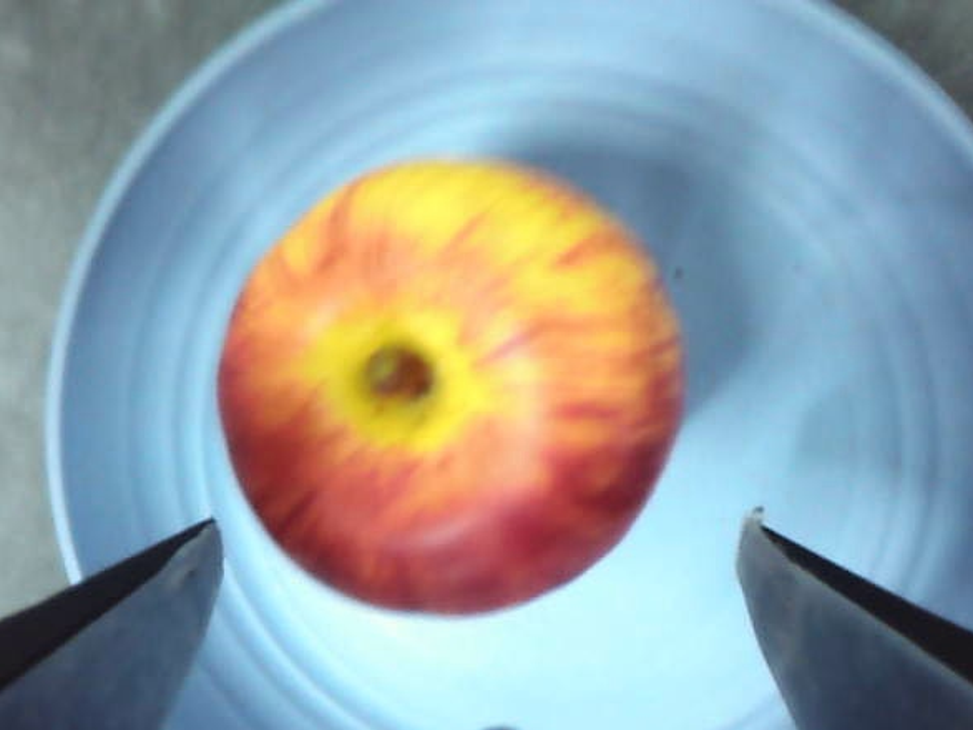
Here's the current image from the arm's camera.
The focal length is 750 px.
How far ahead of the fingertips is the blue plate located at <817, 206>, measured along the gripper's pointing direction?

2.7 cm forward.

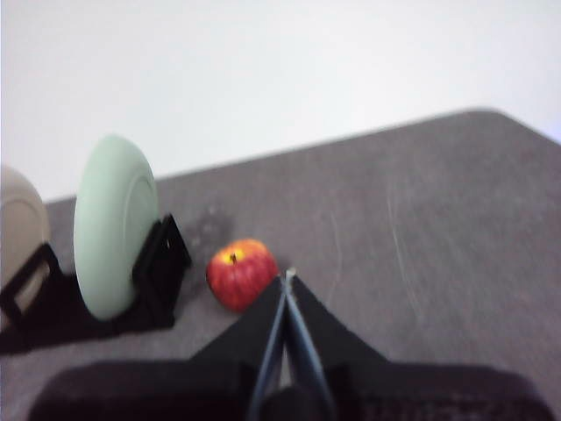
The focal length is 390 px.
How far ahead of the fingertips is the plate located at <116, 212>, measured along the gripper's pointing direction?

22.1 cm forward.

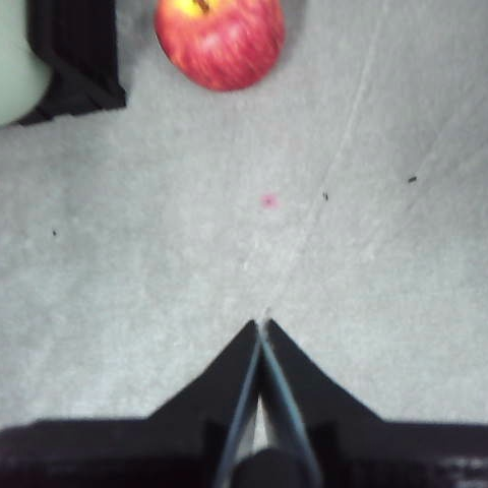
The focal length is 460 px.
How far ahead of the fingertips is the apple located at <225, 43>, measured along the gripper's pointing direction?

16.6 cm forward.

